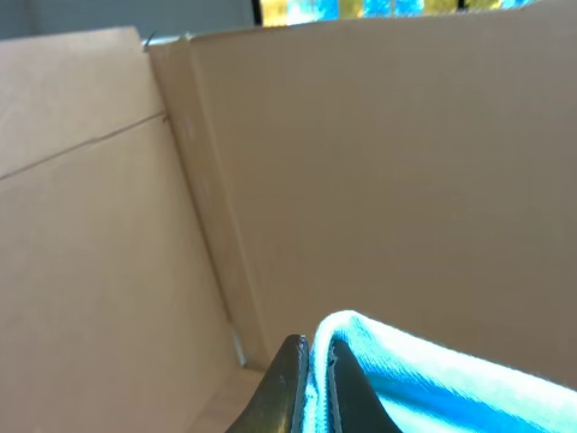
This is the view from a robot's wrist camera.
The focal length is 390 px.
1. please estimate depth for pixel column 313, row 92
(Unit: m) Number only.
0.588
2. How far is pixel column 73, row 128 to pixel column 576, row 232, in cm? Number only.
74.0
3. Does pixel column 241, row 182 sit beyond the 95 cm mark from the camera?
no
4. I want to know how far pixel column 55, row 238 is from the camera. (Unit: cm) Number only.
58.2
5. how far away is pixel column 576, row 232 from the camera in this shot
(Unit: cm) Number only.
52.6
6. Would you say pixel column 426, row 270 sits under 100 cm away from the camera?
yes
